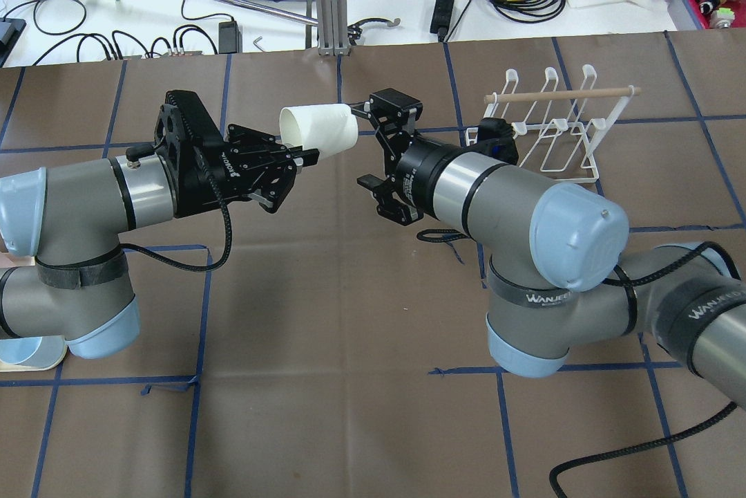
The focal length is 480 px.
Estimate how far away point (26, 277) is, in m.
0.48
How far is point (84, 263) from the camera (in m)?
0.46
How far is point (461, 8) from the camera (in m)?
1.22
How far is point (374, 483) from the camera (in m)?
0.72
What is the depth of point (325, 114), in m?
0.59
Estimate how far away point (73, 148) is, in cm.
100.9
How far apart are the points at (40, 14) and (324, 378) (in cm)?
125.9
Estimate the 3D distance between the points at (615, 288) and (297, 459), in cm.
52.2
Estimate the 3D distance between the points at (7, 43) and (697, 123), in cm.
159.7
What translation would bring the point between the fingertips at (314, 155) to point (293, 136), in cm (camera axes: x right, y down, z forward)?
-3.0, -3.4, 4.7
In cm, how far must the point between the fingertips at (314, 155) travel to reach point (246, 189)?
11.4
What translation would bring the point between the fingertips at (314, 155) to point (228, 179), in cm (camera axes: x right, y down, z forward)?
-9.0, 4.1, -7.7
